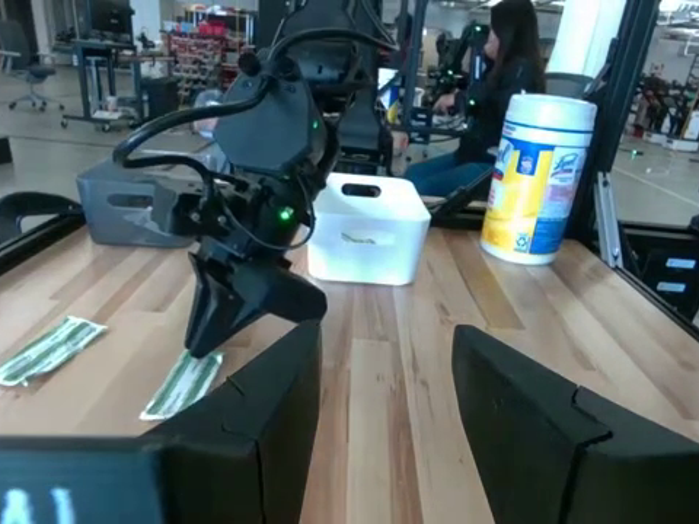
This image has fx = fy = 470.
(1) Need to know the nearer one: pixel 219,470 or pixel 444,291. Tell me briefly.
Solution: Pixel 219,470, I think.
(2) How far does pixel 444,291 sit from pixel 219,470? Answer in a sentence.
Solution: It's about 52.0 centimetres.
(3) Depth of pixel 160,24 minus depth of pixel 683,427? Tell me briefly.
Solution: Estimated 402.3 centimetres.
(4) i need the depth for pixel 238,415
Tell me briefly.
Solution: 6.2 centimetres.
